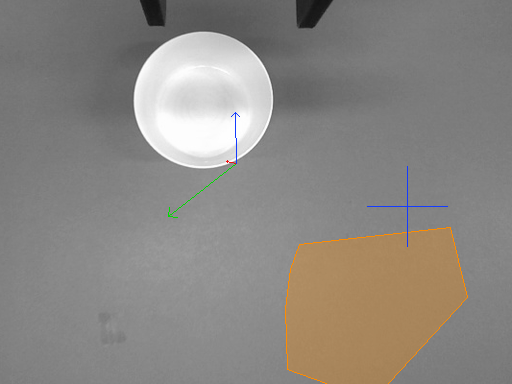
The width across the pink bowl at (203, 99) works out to 123 mm.
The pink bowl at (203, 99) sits 358 mm from the camera.
